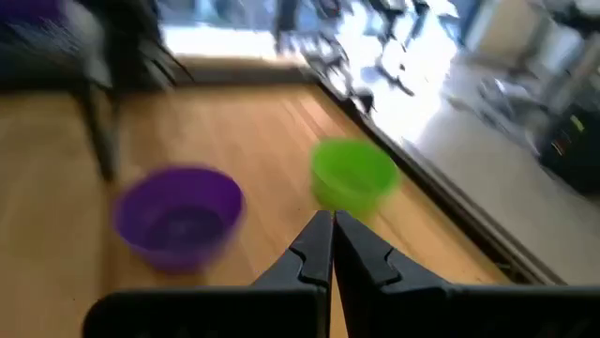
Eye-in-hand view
**Which way sideways should the purple bowl seen at (178, 211) move so that it sits halfway across the photo horizontally?**
right

**In the frame, is the purple bowl seen at (178, 211) to the right or to the left of the green mini bowl seen at (352, 168)?**
left

**Is the purple bowl seen at (178, 211) thinner than 2 in across? Answer yes or no.**
no

